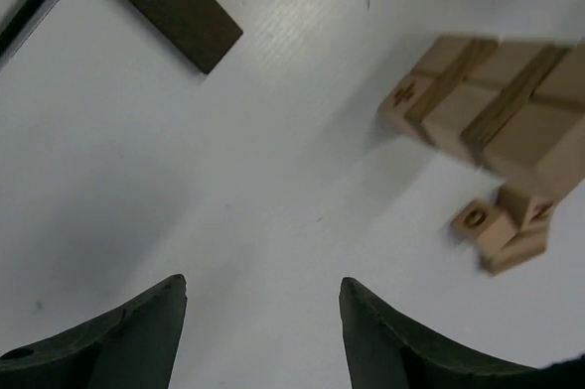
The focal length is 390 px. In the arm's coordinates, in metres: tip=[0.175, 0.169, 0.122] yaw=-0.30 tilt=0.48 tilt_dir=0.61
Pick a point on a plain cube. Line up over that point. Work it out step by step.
Plain cube: pixel (530, 210)
Where the gripper would land: (213, 181)
Offset right in the image ≈ 0.237 m
Offset up in the image ≈ -0.042 m
Image right, in the arm's axes = (cos(yaw), sin(yaw)) = (cos(-0.30), sin(-0.30)) = (0.955, -0.296)
Image up, in the arm's axes = (-sin(yaw), cos(yaw)) = (0.296, 0.955)
Move = offset right × image right + offset up × image up = 0.237 × (0.955, -0.296) + (-0.042) × (0.296, 0.955) = (0.214, -0.110) m
New position = tip + move = (0.175, 0.169) + (0.214, -0.110) = (0.389, 0.059) m
Distance to move = √(0.214² + (-0.110)²) = 0.241 m
Lined up to begin with (within 0.02 m)? 0.241 ≥ 0.02, so no
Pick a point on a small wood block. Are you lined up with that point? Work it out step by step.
Small wood block: pixel (484, 223)
Where the gripper would land: (213, 181)
Offset right in the image ≈ 0.201 m
Offset up in the image ≈ -0.050 m
Image right, in the arm's axes = (cos(yaw), sin(yaw)) = (cos(-0.30), sin(-0.30)) = (0.955, -0.296)
Image up, in the arm's axes = (-sin(yaw), cos(yaw)) = (0.296, 0.955)
Move = offset right × image right + offset up × image up = 0.201 × (0.955, -0.296) + (-0.050) × (0.296, 0.955) = (0.177, -0.107) m
New position = tip + move = (0.175, 0.169) + (0.177, -0.107) = (0.352, 0.062) m
Distance to move = √(0.177² + (-0.107)²) = 0.207 m
Lined up (within 0.02 m)? 0.207 ≥ 0.02, so no
